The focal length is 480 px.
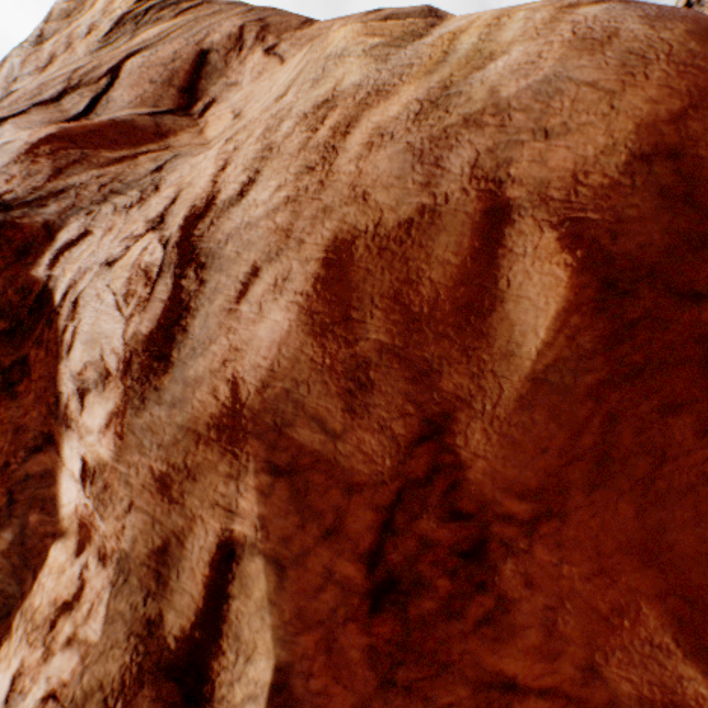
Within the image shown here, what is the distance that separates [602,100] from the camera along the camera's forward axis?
11.8 ft

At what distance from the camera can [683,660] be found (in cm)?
318

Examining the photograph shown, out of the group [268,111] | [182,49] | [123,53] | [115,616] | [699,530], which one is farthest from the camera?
[123,53]

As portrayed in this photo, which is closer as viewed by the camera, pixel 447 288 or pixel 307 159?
pixel 447 288

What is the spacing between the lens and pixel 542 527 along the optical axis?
139 inches

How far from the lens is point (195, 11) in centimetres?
1209

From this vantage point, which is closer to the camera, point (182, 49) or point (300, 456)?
point (300, 456)

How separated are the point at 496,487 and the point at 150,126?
331 inches

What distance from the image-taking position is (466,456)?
12.0ft

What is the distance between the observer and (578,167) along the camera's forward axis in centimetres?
356

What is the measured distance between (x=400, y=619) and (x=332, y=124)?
14.7ft

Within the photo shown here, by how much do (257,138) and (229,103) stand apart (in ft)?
12.8

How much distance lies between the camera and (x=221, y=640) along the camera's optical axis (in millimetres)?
3988

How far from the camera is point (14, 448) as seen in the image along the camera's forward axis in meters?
5.68

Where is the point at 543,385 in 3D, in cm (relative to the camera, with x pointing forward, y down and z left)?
(347, 23, -141)

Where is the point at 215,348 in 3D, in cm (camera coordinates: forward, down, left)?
(449, -4, 123)

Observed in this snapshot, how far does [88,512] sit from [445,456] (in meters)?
3.65

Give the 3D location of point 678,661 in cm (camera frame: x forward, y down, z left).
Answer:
(319, 216, -228)

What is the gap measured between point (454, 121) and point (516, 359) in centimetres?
208

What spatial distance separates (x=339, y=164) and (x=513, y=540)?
353 centimetres

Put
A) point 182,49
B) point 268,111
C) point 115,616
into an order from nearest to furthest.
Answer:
point 115,616 < point 268,111 < point 182,49

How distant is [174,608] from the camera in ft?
14.1

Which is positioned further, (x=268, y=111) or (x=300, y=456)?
(x=268, y=111)
